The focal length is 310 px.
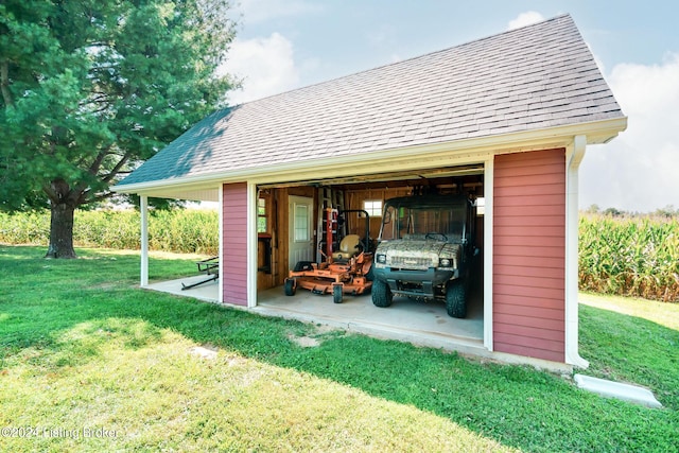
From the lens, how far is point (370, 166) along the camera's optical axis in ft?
14.6

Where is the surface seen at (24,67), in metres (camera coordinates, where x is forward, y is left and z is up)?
(8.27, 8.40, 4.25)

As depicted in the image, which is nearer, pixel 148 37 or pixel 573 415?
pixel 573 415

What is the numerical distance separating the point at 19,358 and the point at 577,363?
6056mm

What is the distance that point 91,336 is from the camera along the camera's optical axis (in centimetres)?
405

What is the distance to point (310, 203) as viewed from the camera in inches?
328

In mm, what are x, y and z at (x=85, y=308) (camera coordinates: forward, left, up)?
(5309, 4354, -1400)

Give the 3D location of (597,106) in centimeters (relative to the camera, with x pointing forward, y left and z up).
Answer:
(304, -253, 118)

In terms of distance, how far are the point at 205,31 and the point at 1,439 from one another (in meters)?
16.3

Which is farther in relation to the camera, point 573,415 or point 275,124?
point 275,124

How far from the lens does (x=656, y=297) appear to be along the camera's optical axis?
22.0ft

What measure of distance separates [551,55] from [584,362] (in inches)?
158

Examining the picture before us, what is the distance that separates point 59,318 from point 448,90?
22.7ft

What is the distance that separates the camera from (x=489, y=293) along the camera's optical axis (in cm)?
369

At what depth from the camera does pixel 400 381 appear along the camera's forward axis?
2980 millimetres

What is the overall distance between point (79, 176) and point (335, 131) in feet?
27.4

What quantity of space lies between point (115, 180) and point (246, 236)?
9.59m

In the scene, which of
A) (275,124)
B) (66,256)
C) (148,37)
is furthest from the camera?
(66,256)

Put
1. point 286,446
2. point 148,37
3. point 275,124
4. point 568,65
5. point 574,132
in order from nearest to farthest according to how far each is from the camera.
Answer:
point 286,446, point 574,132, point 568,65, point 275,124, point 148,37

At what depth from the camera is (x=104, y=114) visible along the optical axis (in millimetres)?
10320

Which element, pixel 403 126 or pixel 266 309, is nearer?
pixel 403 126

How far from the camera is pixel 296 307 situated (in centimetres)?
560

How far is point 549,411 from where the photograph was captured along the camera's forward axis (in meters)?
2.53
